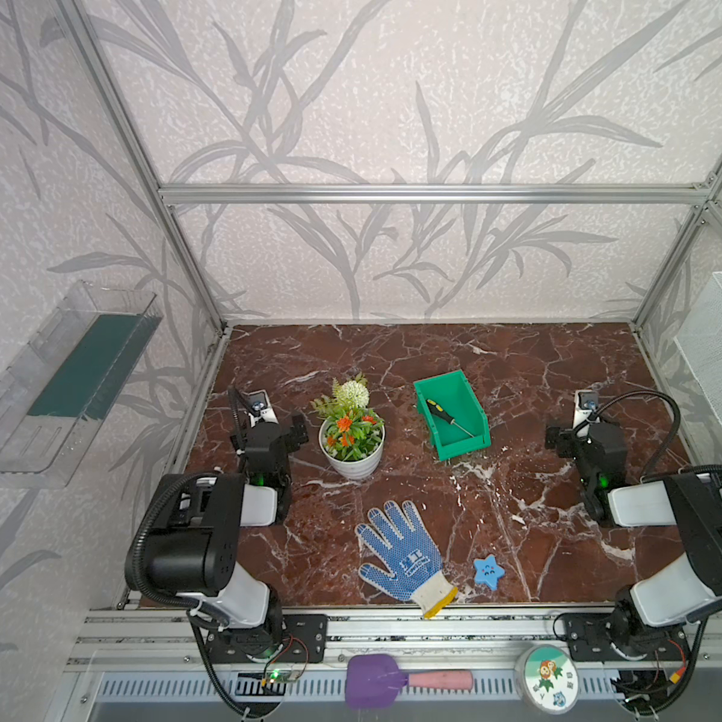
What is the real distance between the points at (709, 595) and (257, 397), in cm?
72.8
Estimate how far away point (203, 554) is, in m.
0.455
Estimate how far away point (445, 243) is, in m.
1.096
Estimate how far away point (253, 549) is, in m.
0.857
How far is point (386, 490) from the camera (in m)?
0.928
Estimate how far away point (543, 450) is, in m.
0.989
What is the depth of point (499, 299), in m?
1.228
